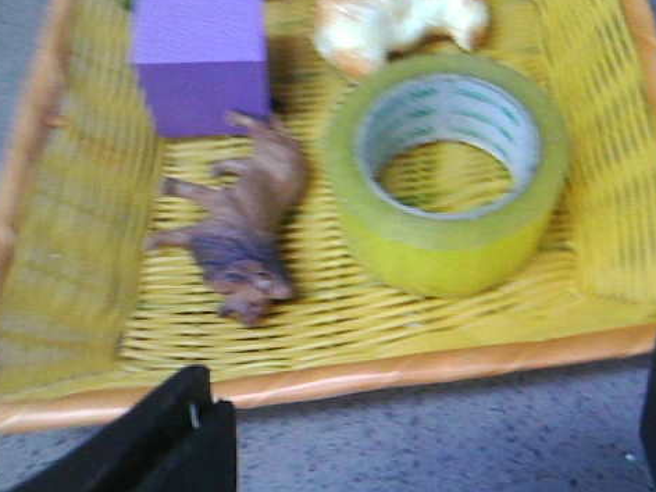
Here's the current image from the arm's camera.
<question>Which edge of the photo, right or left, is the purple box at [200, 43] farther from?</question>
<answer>right</answer>
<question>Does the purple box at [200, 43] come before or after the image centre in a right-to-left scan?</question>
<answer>after</answer>
